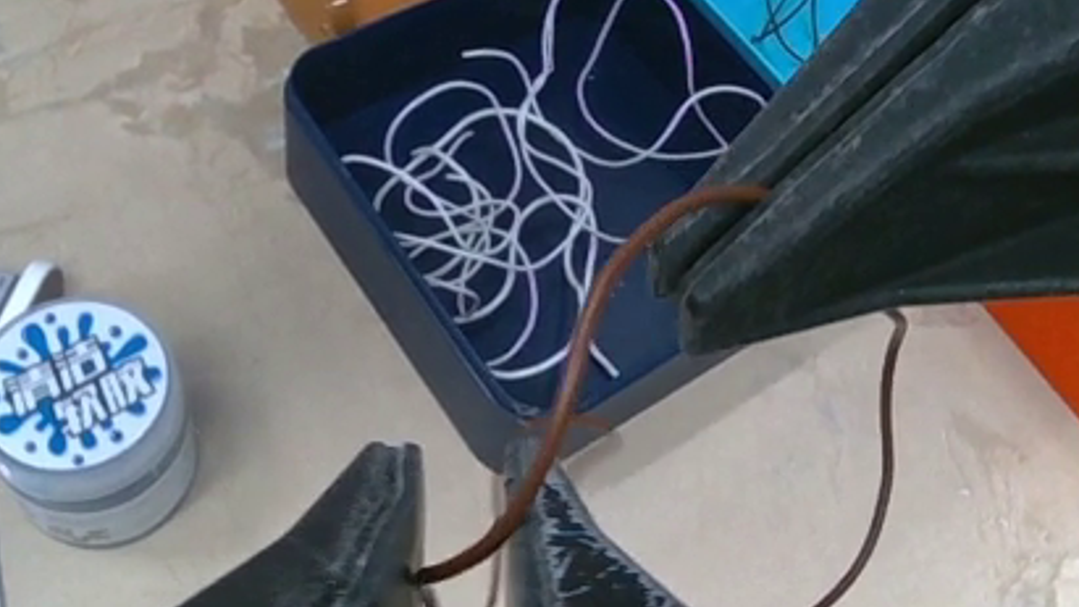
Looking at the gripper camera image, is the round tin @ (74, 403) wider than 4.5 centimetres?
yes
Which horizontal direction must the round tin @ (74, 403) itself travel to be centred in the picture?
right
